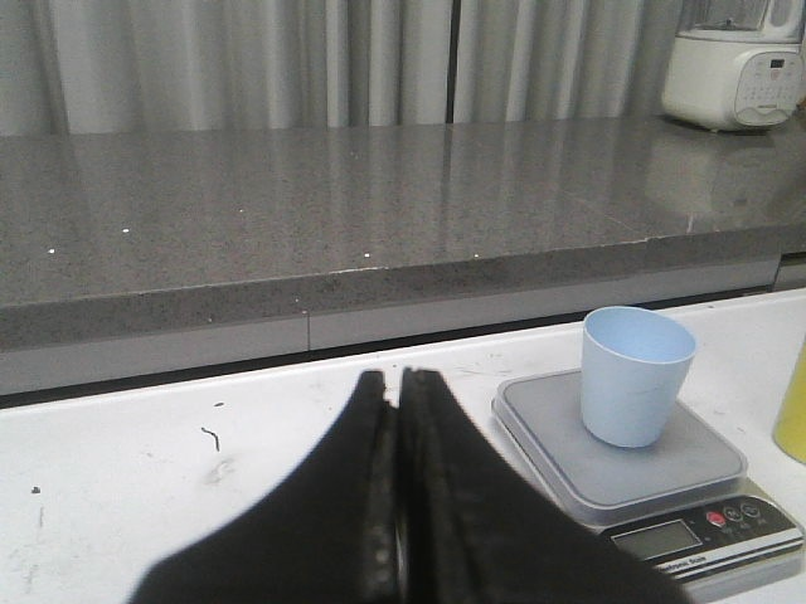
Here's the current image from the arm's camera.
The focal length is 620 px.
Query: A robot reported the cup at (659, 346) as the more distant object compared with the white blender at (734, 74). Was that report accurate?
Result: no
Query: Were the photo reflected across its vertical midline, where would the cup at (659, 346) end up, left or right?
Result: left
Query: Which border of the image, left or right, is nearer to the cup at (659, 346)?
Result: right
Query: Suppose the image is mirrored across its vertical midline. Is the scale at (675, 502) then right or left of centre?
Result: left
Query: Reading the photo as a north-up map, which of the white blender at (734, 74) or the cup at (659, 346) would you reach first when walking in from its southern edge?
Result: the cup
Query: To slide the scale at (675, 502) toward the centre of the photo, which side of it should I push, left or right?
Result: right
